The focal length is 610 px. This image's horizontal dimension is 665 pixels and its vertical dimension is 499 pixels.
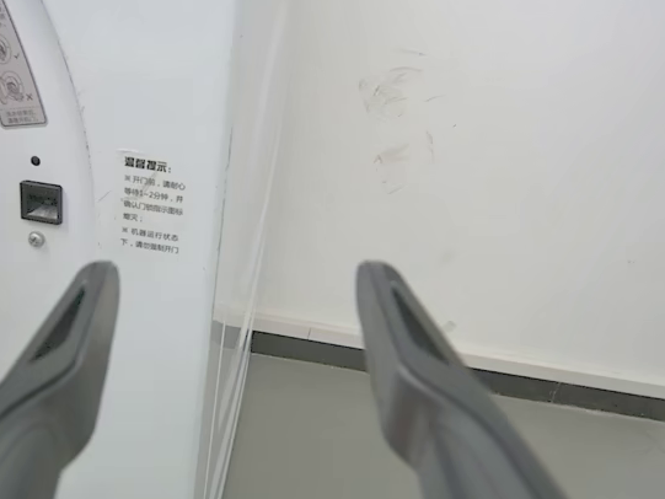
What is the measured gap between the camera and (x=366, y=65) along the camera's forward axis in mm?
862

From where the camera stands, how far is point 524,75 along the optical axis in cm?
86.4

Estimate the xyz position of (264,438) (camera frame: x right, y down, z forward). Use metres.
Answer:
(-0.096, 0.266, 0.853)

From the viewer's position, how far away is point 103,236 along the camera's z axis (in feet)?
0.946

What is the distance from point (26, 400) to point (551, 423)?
1.028m

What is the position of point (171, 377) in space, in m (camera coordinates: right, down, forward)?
(-0.088, 0.071, 0.325)

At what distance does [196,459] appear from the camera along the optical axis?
1.160 feet

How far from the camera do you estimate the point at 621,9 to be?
0.831m

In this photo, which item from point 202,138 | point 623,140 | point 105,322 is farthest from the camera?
point 623,140

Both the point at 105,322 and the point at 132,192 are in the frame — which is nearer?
the point at 105,322

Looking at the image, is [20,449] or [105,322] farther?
[105,322]

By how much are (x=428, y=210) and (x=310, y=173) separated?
7.19 inches

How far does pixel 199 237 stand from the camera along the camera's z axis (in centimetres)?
29.0

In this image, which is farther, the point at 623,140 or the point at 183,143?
the point at 623,140

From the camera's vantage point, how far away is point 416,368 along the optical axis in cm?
9.1

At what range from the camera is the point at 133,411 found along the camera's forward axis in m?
0.335

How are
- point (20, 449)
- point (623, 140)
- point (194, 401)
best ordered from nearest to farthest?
point (20, 449) < point (194, 401) < point (623, 140)

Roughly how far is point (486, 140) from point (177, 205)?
0.689 metres

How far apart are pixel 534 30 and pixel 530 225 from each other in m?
0.272

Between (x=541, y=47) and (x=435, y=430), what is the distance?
85.7 cm

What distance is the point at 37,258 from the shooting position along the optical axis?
1.039ft

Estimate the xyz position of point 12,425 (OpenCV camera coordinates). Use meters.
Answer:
(-0.042, 0.023, 0.074)

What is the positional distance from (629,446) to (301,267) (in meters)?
0.557
